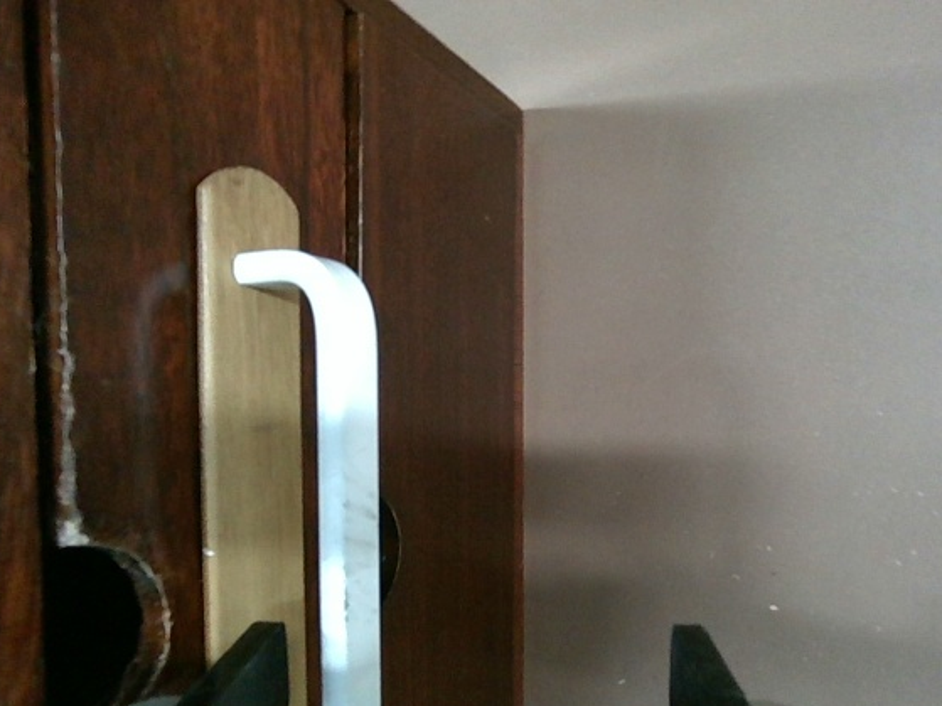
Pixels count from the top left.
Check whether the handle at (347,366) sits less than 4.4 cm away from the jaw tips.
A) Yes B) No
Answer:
B)
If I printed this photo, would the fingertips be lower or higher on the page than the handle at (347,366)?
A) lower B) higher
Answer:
A)
